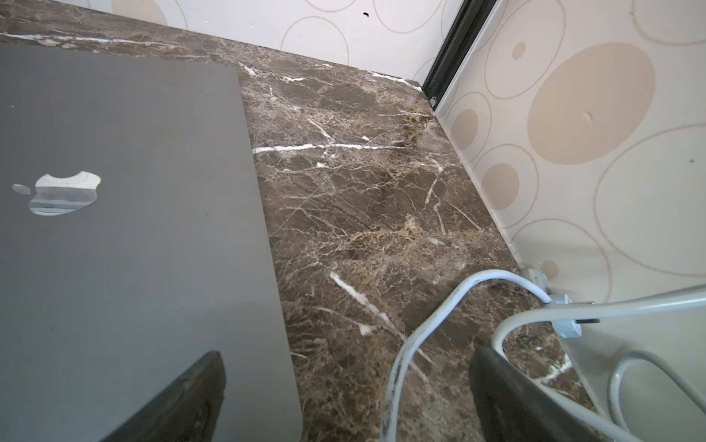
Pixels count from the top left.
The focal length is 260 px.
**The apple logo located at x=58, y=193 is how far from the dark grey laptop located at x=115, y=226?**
0.038 metres

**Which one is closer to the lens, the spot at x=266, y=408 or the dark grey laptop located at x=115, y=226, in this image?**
the spot at x=266, y=408

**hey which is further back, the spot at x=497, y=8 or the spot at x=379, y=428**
the spot at x=497, y=8

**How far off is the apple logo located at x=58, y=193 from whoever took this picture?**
0.144 metres

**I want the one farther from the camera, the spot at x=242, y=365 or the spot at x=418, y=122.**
the spot at x=418, y=122

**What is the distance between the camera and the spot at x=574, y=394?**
0.186 metres

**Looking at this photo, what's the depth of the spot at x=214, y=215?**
0.165 metres

